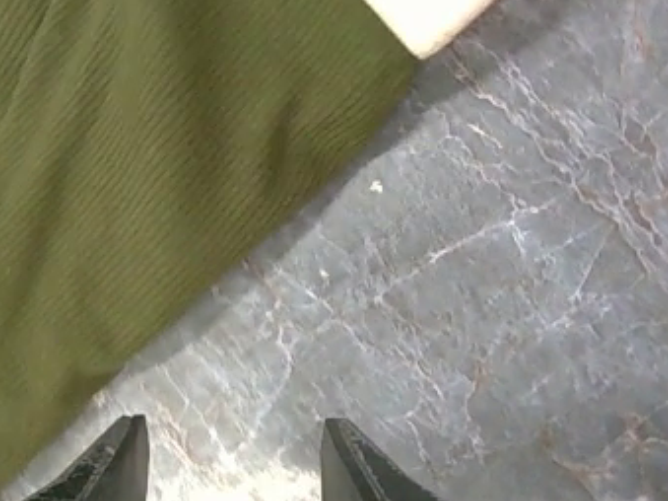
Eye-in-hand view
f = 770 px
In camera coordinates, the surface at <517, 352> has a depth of 0.196 m.
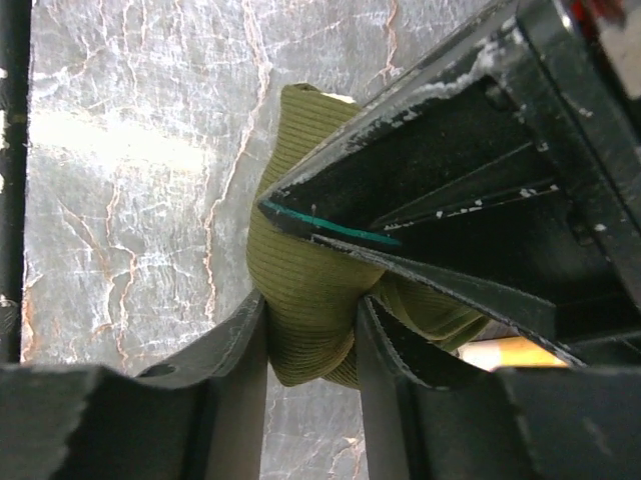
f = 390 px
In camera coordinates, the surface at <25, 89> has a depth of 0.127 m.
